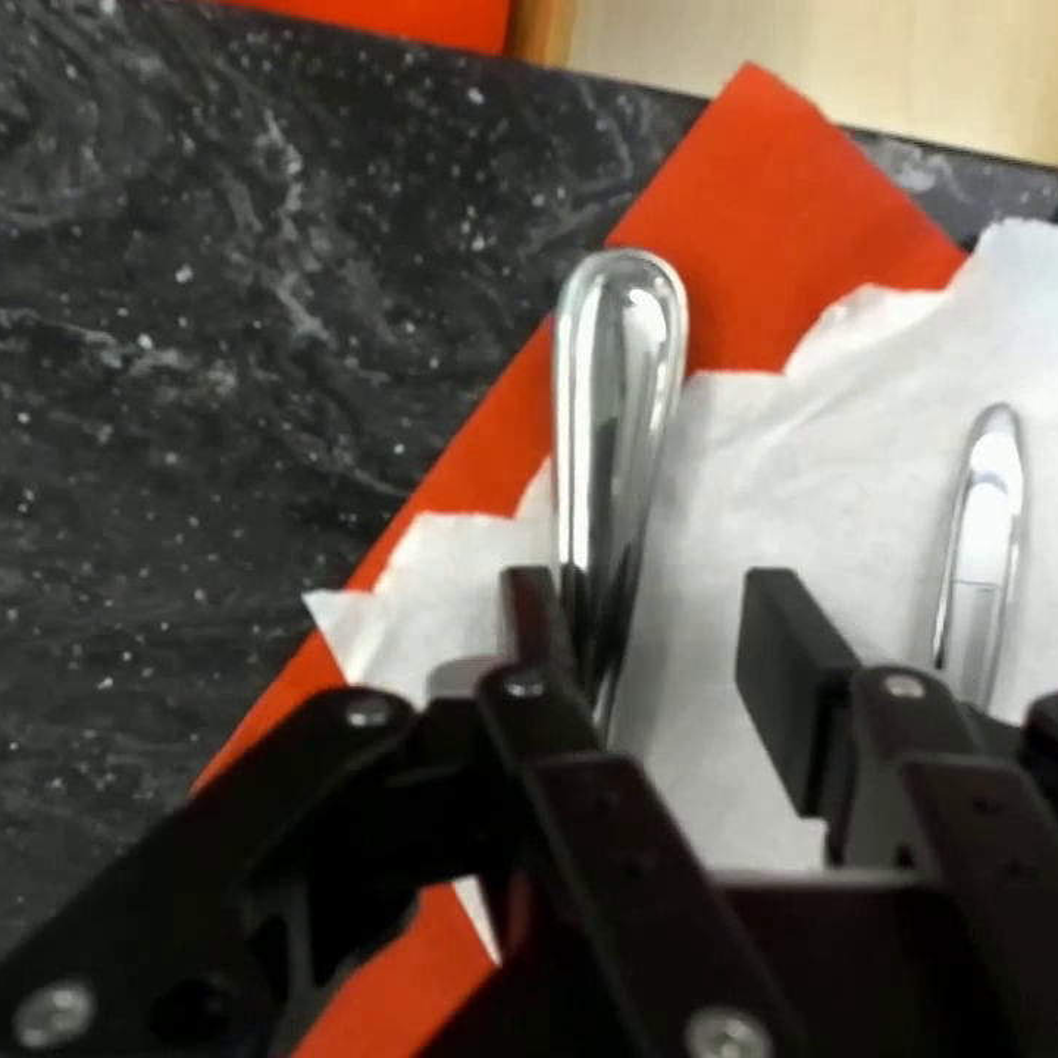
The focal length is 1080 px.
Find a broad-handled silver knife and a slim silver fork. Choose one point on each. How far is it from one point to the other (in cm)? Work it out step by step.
Broad-handled silver knife: at (617, 384), depth: about 16.9 cm
Slim silver fork: at (983, 515), depth: about 18.3 cm
Gap in the image plane: about 6.7 cm
Depth gap = 18.3 - 16.9 = 1.4 cm
Straight-line distance = sqrt(gap in the image plane^2 + depth gap^2) = sqrt(6.7^2 + 1.4^2) = 6.8 cm
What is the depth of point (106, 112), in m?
0.168
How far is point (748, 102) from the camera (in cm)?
17.6
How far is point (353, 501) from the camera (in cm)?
17.4
